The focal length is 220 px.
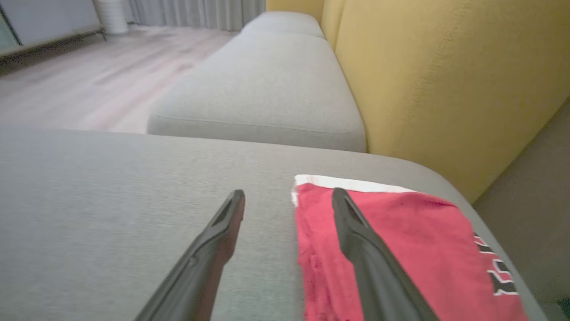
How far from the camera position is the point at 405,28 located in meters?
0.448

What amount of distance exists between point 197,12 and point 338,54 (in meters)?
2.863

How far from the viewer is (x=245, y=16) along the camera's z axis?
9.858 feet

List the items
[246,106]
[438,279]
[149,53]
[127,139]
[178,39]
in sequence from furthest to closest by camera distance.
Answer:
[178,39], [149,53], [246,106], [127,139], [438,279]

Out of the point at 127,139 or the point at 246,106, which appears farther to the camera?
the point at 246,106

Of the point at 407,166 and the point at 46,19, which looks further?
the point at 46,19

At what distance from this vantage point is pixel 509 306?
17.9 cm

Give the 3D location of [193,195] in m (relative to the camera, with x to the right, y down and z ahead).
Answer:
(-0.114, 0.022, 0.270)

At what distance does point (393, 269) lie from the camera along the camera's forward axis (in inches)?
2.62

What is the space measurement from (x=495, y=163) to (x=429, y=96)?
0.245m

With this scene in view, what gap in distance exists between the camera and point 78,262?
19.7 centimetres

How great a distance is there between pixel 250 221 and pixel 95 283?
0.149 m

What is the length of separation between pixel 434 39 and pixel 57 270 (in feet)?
1.959

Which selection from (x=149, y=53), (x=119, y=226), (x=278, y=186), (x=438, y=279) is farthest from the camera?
(x=149, y=53)

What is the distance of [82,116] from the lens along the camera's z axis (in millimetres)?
1123

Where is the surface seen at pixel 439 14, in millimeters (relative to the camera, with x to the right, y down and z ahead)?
(264, -281, 360)

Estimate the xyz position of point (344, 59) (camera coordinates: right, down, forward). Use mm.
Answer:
(269, -544, 993)

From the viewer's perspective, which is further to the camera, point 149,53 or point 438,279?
point 149,53

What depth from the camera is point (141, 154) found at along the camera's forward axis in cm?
33.3

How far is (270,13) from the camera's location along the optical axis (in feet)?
6.413

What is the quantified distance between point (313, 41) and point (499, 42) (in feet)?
3.155

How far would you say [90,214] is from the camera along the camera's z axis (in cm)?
23.7

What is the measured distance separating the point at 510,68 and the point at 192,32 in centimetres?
343.5
